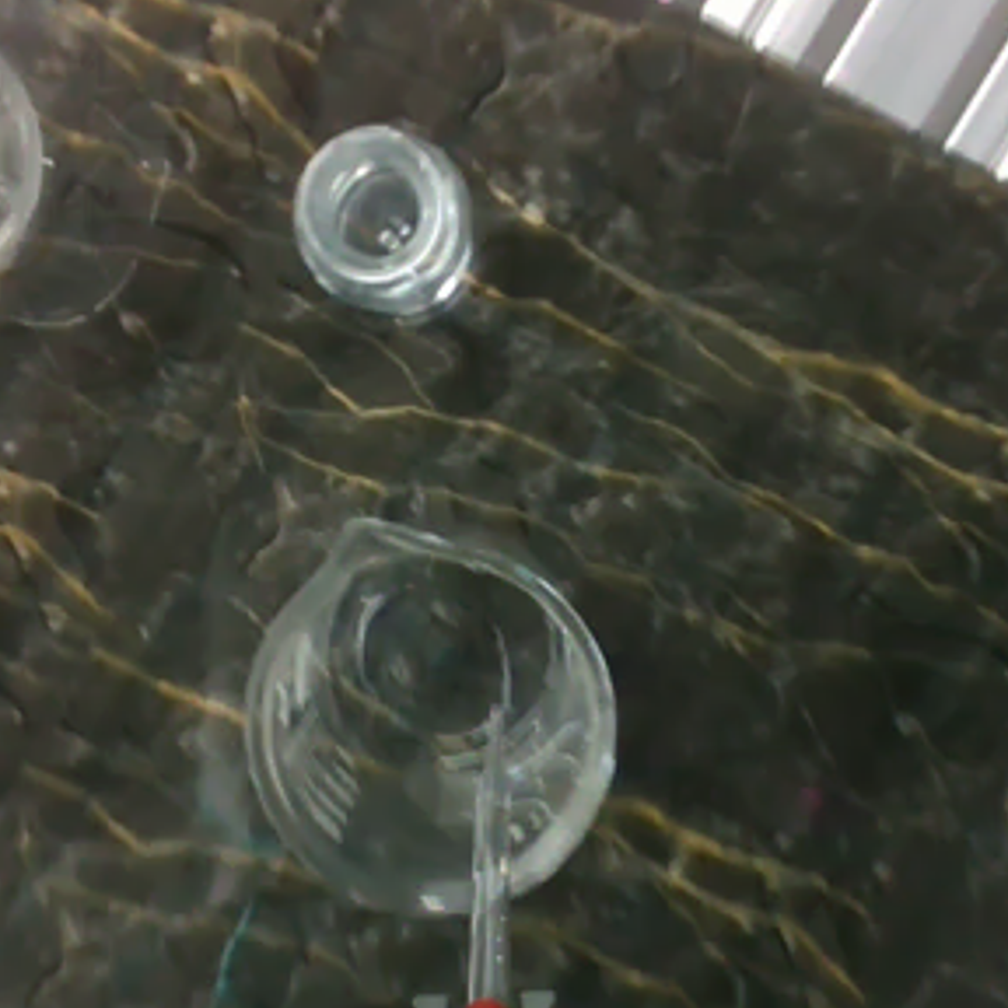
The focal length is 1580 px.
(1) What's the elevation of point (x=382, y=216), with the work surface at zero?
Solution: roughly 2.4 in
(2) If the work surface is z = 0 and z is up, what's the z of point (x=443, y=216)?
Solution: roughly 2.7 in
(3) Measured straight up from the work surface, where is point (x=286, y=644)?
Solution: roughly 0.7 in
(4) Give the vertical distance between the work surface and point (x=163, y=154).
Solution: roughly 0.0 in
